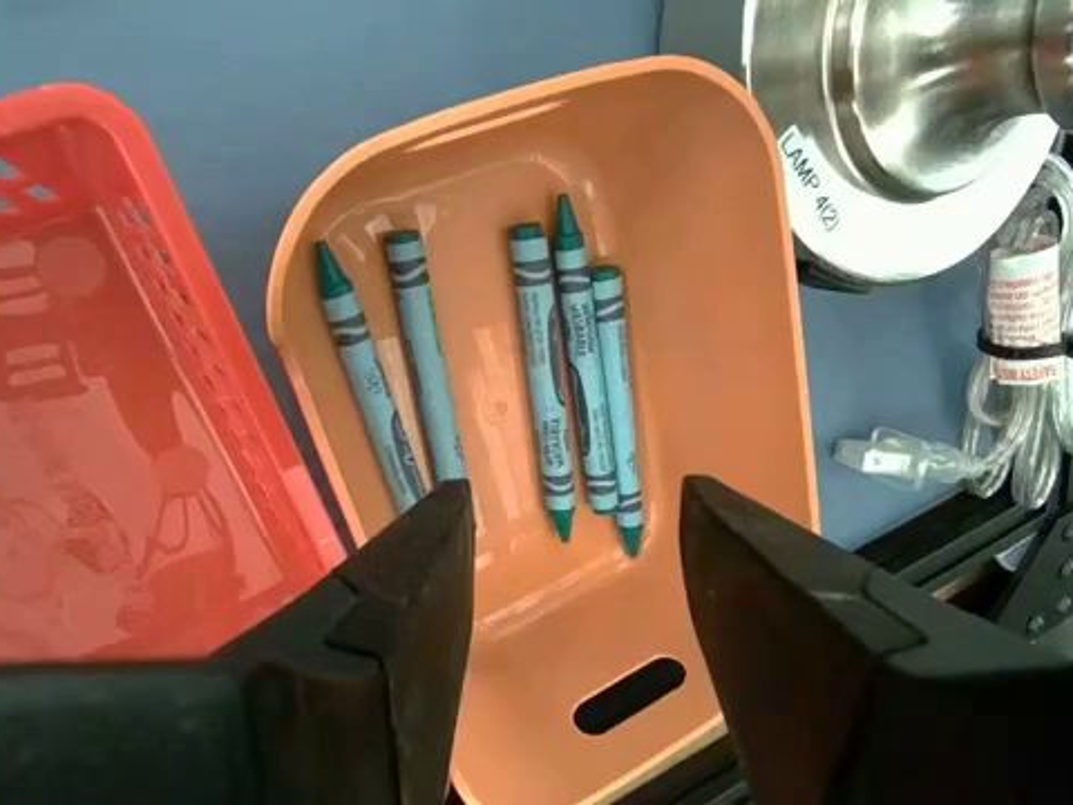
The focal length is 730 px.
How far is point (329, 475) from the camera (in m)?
0.144
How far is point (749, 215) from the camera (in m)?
0.155
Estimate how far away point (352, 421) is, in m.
0.181
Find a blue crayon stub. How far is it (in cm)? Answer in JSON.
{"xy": [401, 244], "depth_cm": 17.2}
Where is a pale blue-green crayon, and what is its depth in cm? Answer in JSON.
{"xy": [609, 298], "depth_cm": 19.5}
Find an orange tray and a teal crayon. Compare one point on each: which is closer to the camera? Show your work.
Orange tray: at (638, 135), depth ≈ 16.0 cm
Teal crayon: at (530, 242), depth ≈ 18.3 cm
Compare the depths: 16.0 < 18.3
Closer to the camera: orange tray
